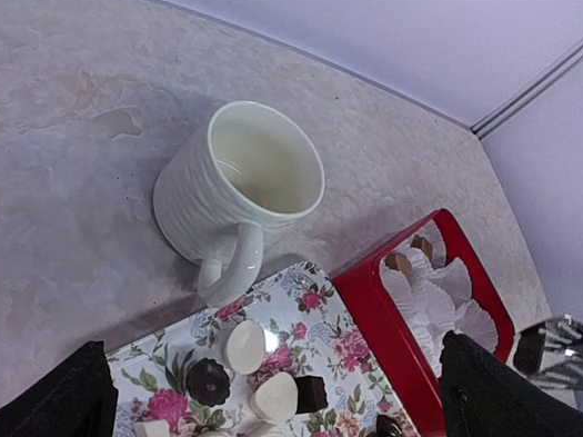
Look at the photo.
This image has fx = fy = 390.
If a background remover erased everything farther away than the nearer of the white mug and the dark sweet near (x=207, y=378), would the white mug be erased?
yes
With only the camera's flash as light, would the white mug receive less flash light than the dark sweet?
yes
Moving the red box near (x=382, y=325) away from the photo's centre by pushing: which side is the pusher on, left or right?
left
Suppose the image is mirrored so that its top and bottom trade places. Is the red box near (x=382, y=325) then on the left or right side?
right
